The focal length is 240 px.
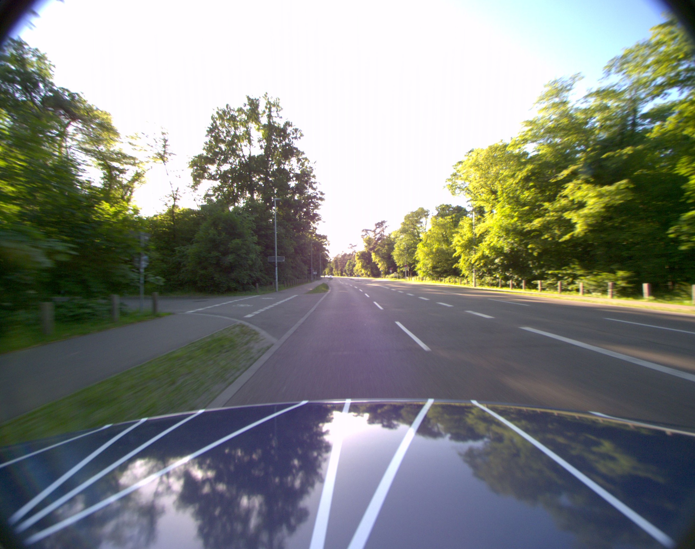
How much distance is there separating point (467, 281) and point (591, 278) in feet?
49.9

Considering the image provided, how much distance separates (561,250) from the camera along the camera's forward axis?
59.5 feet

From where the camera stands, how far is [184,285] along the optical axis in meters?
22.7

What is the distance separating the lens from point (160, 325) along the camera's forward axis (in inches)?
313

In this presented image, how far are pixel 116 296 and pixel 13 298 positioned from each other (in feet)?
7.27

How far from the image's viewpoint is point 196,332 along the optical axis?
23.3 feet

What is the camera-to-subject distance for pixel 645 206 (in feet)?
57.4

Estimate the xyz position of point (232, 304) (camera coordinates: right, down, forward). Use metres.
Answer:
(-6.35, 1.47, 13.31)

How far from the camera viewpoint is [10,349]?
511 centimetres

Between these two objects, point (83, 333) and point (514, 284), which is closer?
point (83, 333)

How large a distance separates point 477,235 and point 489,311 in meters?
17.8

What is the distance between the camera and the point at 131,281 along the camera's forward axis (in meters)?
8.32

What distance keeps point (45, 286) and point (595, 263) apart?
88.7ft

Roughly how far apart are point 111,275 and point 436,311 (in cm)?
1138

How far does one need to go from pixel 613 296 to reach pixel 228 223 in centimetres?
2488

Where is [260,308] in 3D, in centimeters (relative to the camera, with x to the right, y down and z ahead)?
(-435, 154, 1203)

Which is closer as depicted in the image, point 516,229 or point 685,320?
point 685,320

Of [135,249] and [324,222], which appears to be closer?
[135,249]

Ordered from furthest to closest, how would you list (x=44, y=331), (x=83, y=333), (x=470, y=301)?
(x=470, y=301) > (x=83, y=333) > (x=44, y=331)

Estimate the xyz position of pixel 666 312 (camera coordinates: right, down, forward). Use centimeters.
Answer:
(1062, 116, 815)

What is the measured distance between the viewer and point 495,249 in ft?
72.0

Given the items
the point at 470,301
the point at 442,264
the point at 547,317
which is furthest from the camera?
the point at 442,264

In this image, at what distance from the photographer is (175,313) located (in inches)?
404
